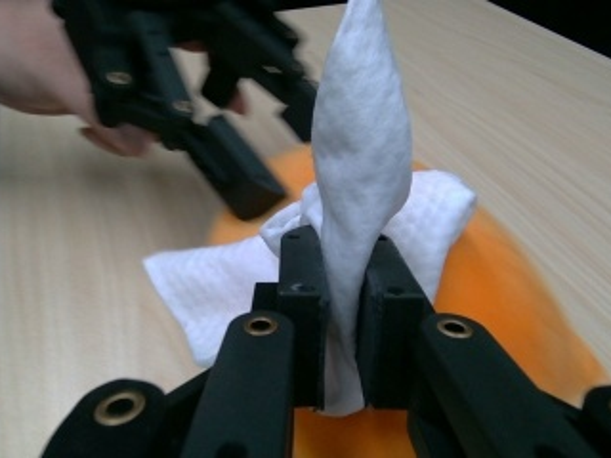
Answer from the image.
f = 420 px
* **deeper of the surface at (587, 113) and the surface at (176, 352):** the surface at (587, 113)
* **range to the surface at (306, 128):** 0.190 metres
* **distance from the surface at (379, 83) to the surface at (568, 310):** 0.214 metres
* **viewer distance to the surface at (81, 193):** 0.262 metres
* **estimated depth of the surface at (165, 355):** 0.191 metres
